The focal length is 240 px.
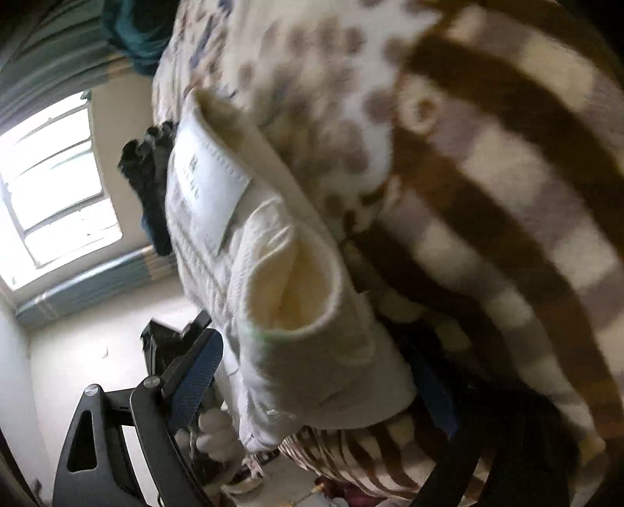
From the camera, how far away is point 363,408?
0.083 metres

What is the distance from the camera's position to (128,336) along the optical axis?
1.908m

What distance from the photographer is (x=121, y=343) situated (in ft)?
5.983

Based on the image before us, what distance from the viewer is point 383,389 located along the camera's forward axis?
8.2cm

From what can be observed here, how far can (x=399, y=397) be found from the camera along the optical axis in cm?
8.2

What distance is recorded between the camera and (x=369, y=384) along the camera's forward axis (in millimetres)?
81
